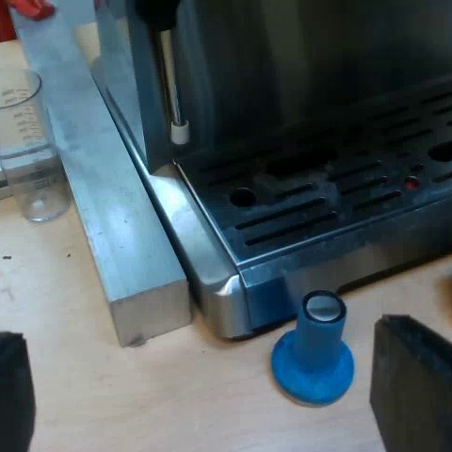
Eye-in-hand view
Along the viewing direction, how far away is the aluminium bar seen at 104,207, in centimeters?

Approximately 40.6 centimeters.

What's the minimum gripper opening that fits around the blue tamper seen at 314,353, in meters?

About 0.048 meters across.

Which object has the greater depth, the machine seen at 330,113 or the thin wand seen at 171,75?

The machine, it's more distant.

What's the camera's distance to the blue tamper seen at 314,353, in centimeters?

That's 32.8 centimeters.

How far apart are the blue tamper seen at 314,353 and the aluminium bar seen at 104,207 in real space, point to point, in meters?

Around 0.176 meters, point to point.

